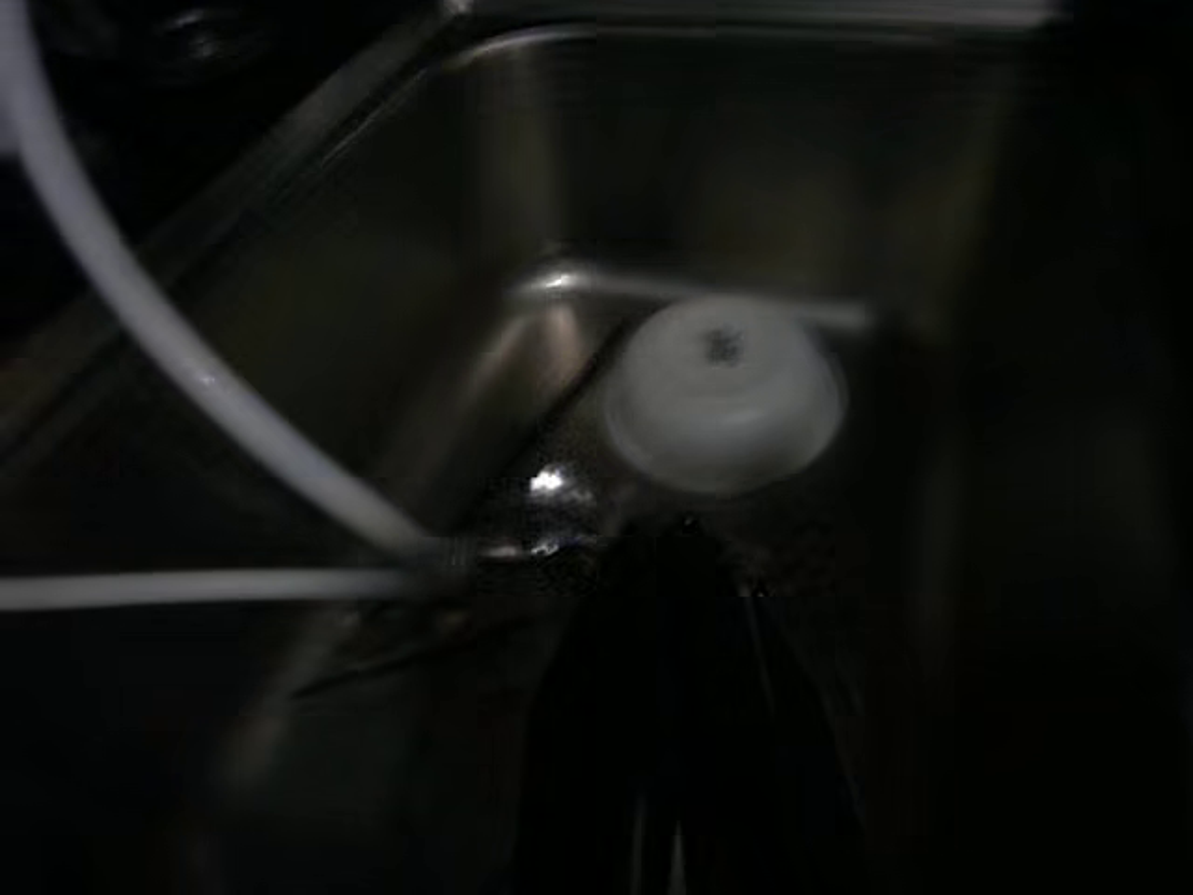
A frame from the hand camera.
(1) Estimate how far from the lens the white round stopper @ [724, 396] is. Use cm. Roughly is fine. Return JSON.
Solution: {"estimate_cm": 45}
(2) Quick check: width of the white round stopper @ [724, 396]? Use cm. Roughly is fine. Return JSON.
Solution: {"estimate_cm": 14}
